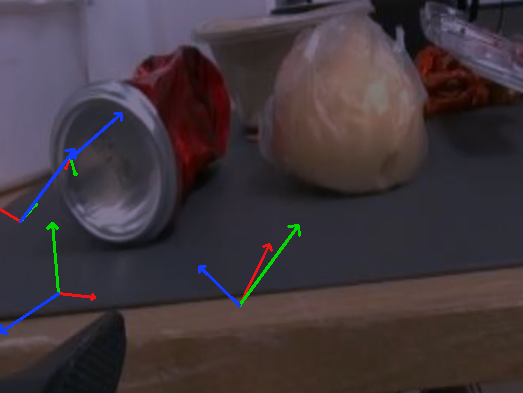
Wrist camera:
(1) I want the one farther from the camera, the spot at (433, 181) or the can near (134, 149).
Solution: The spot at (433, 181)
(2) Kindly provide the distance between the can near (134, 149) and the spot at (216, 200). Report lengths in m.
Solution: 0.069 meters
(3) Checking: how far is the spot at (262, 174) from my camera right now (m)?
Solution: 0.311 meters
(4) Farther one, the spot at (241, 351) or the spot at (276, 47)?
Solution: The spot at (276, 47)
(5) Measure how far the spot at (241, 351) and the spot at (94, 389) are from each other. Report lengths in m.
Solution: 0.064 meters
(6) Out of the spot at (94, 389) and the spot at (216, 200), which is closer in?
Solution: The spot at (94, 389)
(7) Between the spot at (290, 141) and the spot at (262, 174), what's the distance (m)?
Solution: 0.055 meters
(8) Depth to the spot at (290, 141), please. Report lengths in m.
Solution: 0.259 meters
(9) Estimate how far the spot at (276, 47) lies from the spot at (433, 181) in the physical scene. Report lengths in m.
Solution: 0.165 meters
